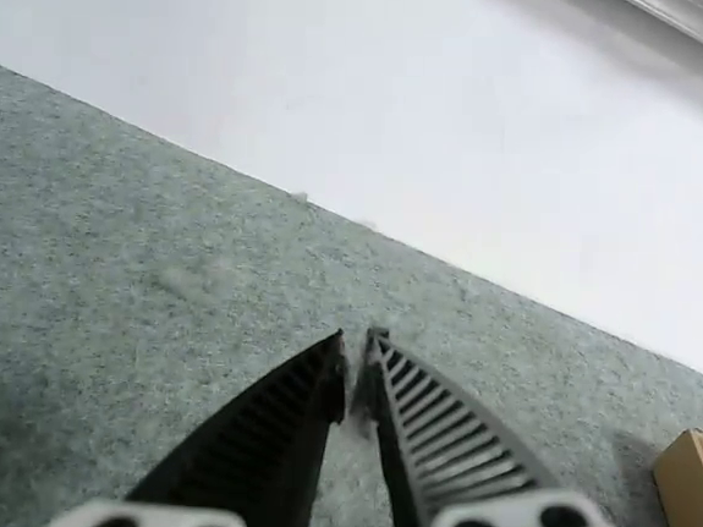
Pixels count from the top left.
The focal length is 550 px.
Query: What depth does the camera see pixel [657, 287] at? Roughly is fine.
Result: around 0.49 m
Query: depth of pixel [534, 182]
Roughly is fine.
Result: around 0.45 m
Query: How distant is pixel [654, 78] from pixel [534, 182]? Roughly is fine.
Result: around 0.11 m
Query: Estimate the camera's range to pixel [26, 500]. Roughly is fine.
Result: around 0.20 m
